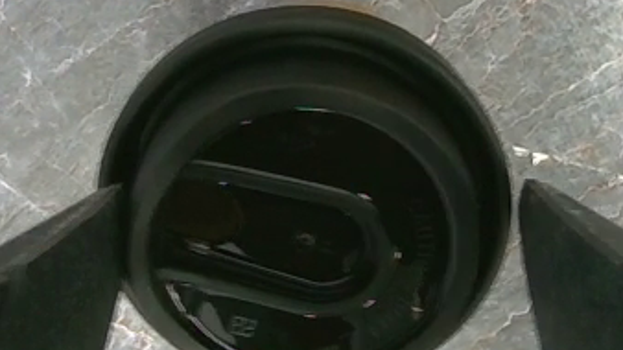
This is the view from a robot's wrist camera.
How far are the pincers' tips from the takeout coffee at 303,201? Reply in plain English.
0.012 m away.
